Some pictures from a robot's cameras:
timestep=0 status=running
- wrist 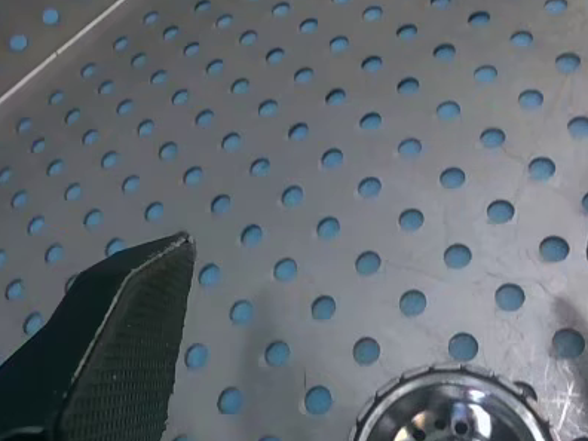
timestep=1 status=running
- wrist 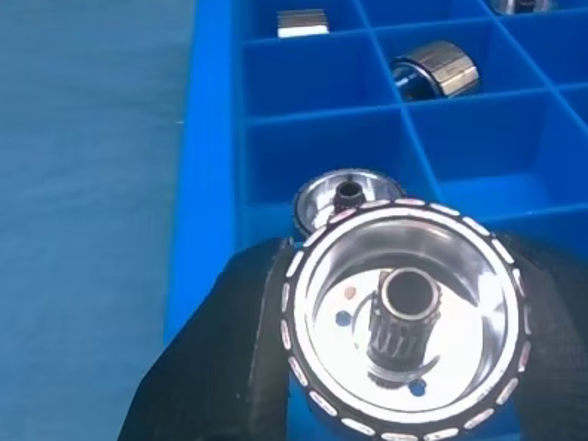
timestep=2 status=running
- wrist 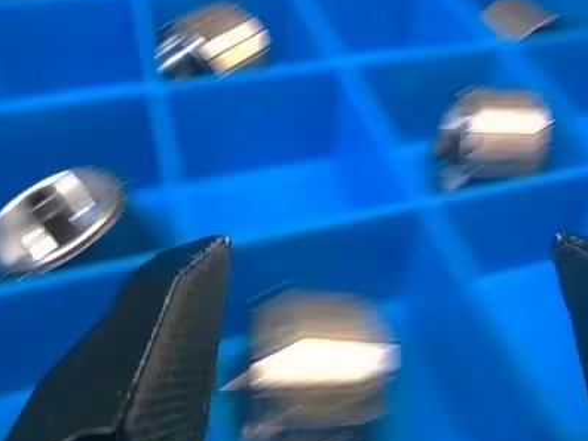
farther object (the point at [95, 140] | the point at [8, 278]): the point at [95, 140]
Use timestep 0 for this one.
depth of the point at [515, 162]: 15 centimeters
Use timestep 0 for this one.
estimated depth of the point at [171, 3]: 23 centimeters
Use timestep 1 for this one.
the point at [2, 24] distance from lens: 37 centimeters
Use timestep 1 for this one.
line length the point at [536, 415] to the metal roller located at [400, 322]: 2 centimeters
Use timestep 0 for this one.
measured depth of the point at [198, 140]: 19 centimeters
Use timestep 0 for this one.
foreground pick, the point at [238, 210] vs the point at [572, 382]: the point at [572, 382]
